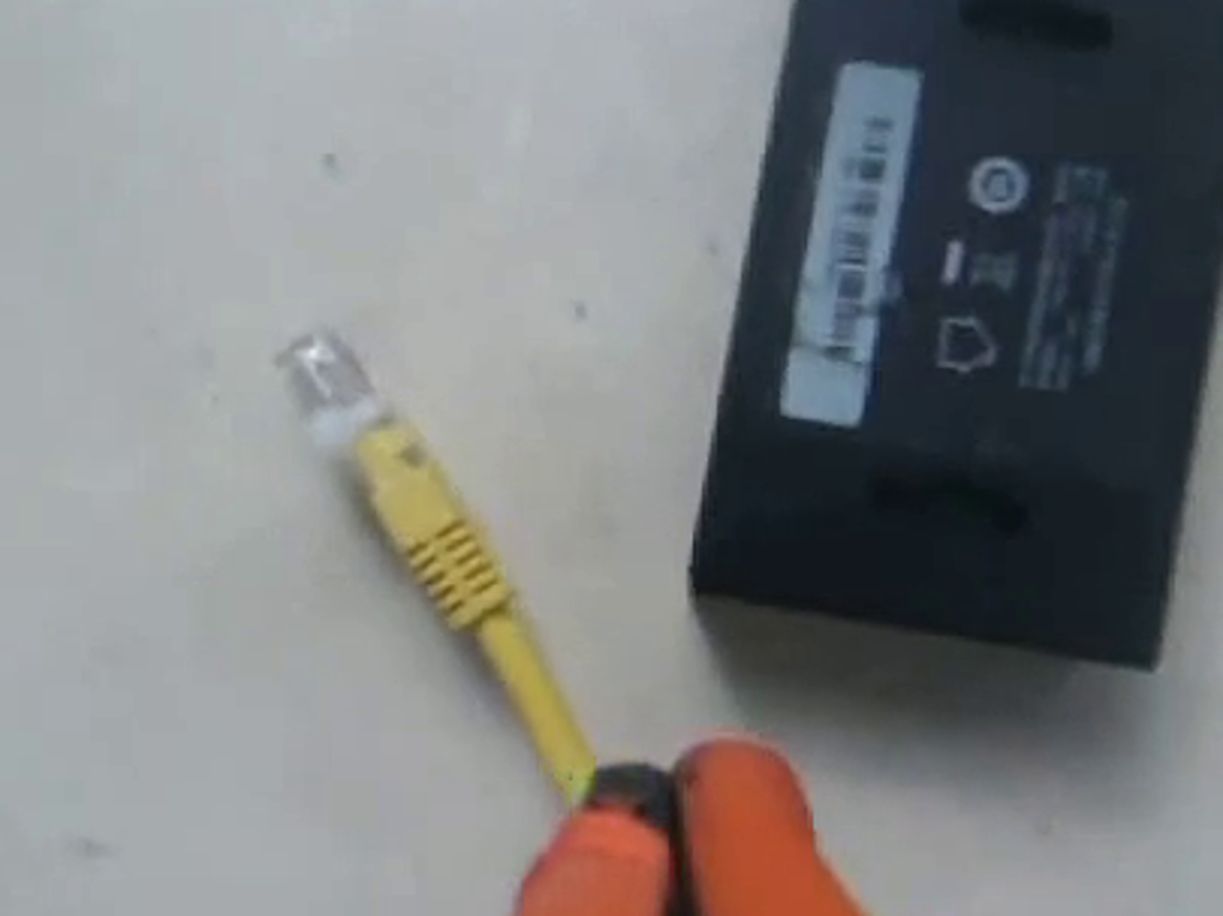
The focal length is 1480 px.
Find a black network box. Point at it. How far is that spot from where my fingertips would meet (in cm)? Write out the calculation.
Where the fingertips would meet: pixel (683, 899), depth: about 12.0 cm
Black network box: pixel (1019, 88), depth: about 16.8 cm
Forward = object depth - fingertip depth = 16.8 - 12.0 = 4.8 cm
Right of the fingertips: about 3.8 cm
Down from the fingertips: about -7.8 cm
Total distance = sqrt(forward^2 + right^2 + down^2) = sqrt(4.8^2 + 3.8^2 + (-7.8)^2) = 9.9 cm
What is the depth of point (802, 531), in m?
0.166
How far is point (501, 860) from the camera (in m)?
0.188
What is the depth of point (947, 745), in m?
0.188
